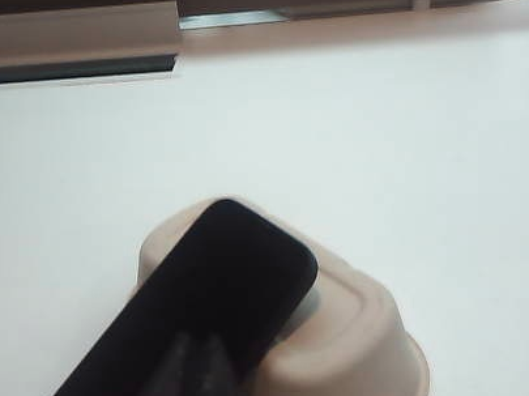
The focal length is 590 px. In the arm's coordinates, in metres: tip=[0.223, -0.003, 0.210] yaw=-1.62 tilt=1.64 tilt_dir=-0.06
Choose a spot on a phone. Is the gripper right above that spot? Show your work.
Phone: at (210, 307)
Where the gripper would land: below the image
Offset right in the image ~ -0.027 m
Offset up in the image ~ 0.150 m
Image right, in the arm's axes = (cos(yaw), sin(yaw)) = (cos(-1.62), sin(-1.62)) = (-0.049, -0.999)
Image up, in the arm's axes = (-sin(yaw), cos(yaw)) = (0.999, -0.049)
Move = offset right * image right + offset up * image up = -0.027 * (-0.049, -0.999) + 0.150 * (0.999, -0.049) = (0.151, 0.020) m
New position = tip + move = (0.223, -0.003) + (0.151, 0.020) = (0.374, 0.017) m
Length of the move = sqrt(0.151**2 + 0.020**2) = 0.152 m
Lined up (within 0.02 m)? 0.152 >= 0.02, so no
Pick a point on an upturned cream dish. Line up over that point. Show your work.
Upturned cream dish: at (346, 341)
Where the gripper would land: below the image
Offset right in the image ~ 0.037 m
Offset up in the image ~ 0.135 m
Image right, in the arm's axes = (cos(yaw), sin(yaw)) = (cos(-1.62), sin(-1.62)) = (-0.049, -0.999)
Image up, in the arm's axes = (-sin(yaw), cos(yaw)) = (0.999, -0.049)
Move = offset right * image right + offset up * image up = 0.037 * (-0.049, -0.999) + 0.135 * (0.999, -0.049) = (0.133, -0.044) m
New position = tip + move = (0.223, -0.003) + (0.133, -0.044) = (0.356, -0.047) m
Length of the move = sqrt(0.133**2 + (-0.044)**2) = 0.140 m
Lined up already (within 0.02 m)? 0.140 >= 0.02, so no
